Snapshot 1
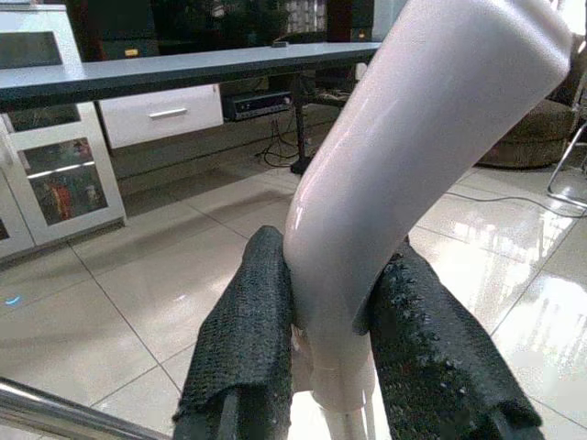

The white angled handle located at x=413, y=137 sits 6.2 cm from the camera.
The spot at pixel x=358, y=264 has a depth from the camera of 7.2 cm.
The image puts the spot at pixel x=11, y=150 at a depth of 118.9 cm.
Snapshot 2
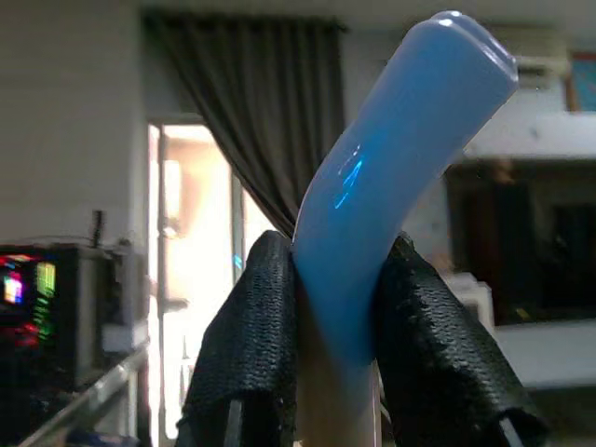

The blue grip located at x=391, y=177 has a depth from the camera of 7.4 cm.
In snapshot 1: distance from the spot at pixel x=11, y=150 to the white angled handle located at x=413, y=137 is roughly 147.4 cm
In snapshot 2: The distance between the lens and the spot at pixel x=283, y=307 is 6.5 cm.
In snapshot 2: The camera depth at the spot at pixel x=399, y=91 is 7.3 cm.
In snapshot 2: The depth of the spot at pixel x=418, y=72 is 7.1 cm.
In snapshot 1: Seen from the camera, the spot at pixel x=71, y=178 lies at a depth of 133.8 cm.
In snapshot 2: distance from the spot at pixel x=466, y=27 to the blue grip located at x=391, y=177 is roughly 3.1 cm
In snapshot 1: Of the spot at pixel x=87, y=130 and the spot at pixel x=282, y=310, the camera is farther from the spot at pixel x=87, y=130.
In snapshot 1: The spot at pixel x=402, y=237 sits 7.2 cm from the camera.
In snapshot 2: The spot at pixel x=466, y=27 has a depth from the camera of 7.0 cm.
